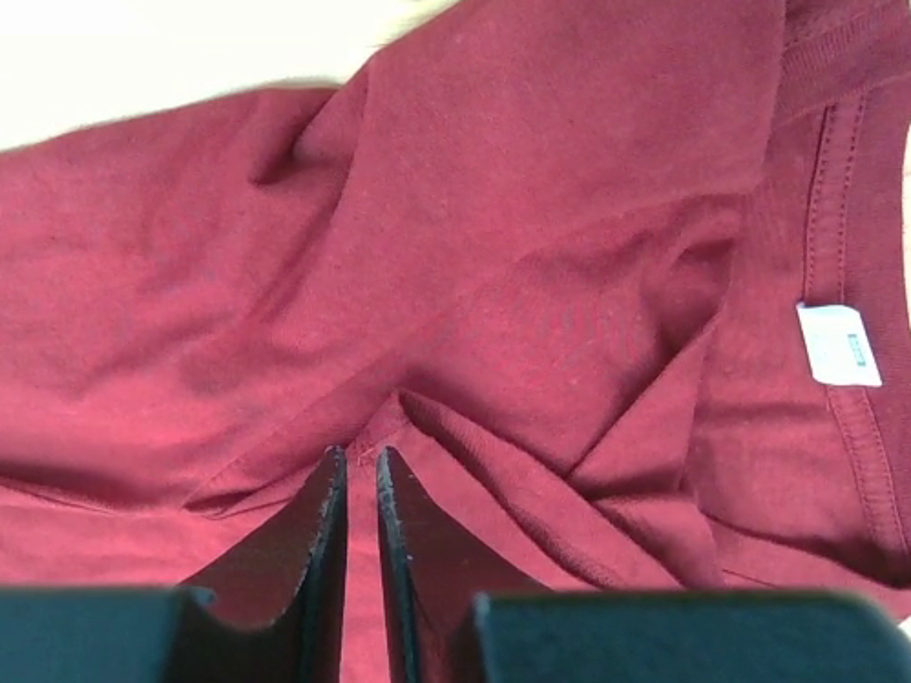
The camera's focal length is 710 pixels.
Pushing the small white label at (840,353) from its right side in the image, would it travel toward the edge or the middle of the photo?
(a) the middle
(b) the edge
(a)
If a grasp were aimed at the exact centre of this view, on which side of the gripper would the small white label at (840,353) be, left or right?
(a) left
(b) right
(b)
